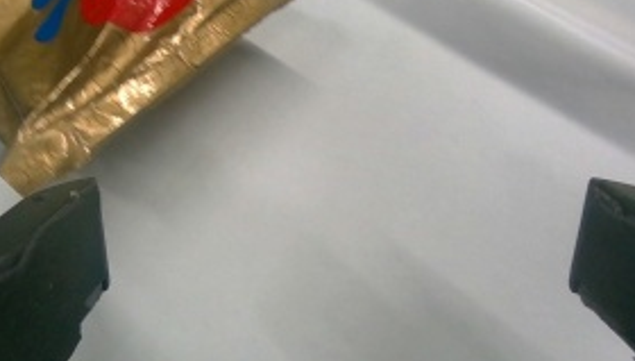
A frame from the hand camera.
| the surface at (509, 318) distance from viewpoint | 5.5 inches. |
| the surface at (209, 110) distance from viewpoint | 6.6 inches. |
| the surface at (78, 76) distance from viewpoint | 5.0 inches. |
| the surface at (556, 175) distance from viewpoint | 6.2 inches. |
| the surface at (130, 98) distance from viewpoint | 5.0 inches. |
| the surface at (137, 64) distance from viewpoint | 5.1 inches. |
